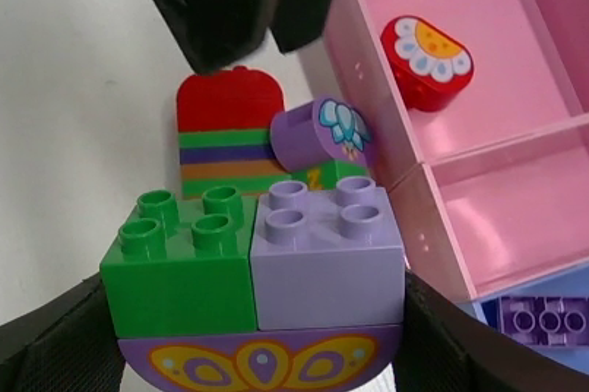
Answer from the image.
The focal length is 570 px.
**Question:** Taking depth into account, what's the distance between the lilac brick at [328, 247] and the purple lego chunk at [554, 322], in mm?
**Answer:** approx. 280 mm

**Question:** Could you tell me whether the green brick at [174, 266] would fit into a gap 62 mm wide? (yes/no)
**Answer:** yes

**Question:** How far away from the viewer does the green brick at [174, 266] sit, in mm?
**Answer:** approx. 118 mm

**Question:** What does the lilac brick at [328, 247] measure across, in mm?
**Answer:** approx. 31 mm

